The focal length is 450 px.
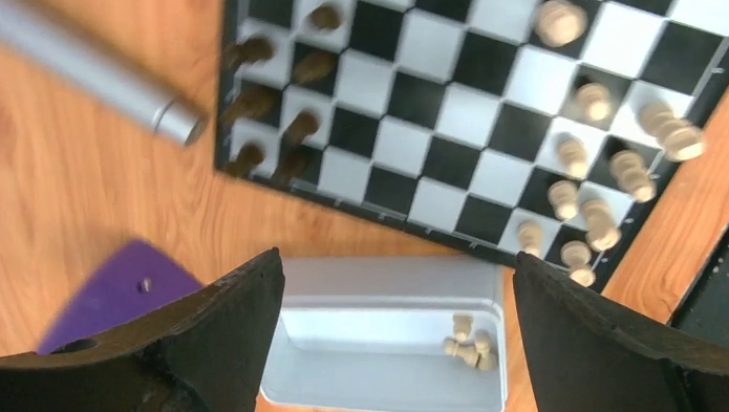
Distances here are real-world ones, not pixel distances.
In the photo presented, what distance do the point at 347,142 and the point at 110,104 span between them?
159 millimetres

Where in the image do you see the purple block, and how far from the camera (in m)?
(124, 284), 0.370 m

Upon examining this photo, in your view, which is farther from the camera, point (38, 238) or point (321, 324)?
point (38, 238)

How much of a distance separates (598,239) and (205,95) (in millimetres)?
269

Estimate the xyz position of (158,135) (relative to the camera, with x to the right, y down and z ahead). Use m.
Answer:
(-0.151, -0.052, 0.348)

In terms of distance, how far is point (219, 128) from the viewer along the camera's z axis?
313 mm

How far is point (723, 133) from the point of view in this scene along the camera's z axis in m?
0.244

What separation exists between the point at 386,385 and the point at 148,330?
0.304 metres

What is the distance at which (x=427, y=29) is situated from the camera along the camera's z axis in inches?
9.76

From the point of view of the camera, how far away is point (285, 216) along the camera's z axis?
0.353 metres

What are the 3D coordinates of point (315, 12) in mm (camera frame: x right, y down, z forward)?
(-25, -102, 240)

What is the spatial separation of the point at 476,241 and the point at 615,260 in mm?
90

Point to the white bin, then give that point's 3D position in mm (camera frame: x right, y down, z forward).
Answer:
(369, 385), at (5, 143, 362)

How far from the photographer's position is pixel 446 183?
288 millimetres

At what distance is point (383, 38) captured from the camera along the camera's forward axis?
25.6 cm

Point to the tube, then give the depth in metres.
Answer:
(66, 57), 0.302 metres

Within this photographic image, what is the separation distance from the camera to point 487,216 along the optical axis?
29.0cm

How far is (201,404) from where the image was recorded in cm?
8.9

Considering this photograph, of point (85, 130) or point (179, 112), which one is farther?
point (85, 130)

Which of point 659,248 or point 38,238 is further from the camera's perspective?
point 38,238
